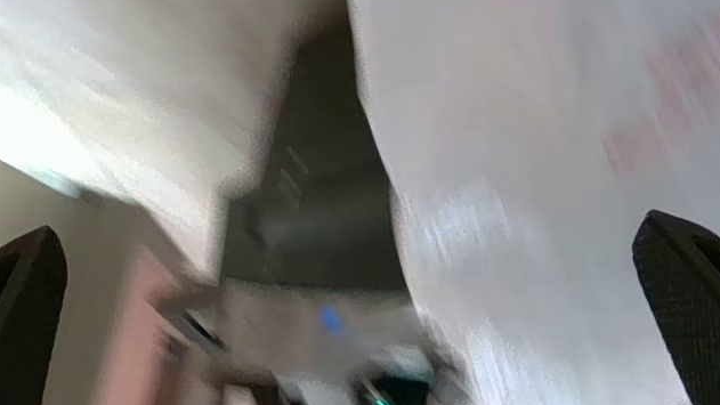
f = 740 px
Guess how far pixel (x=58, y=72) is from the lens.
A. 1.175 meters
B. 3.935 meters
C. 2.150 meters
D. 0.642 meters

D

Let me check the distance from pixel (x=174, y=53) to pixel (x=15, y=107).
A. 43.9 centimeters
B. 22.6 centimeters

B

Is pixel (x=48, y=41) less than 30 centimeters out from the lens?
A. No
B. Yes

A

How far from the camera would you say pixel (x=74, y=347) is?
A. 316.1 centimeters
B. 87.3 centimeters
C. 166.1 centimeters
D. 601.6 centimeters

B

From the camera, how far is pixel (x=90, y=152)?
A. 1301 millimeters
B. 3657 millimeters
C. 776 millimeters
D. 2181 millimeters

C

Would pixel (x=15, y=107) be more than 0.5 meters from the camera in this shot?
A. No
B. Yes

B

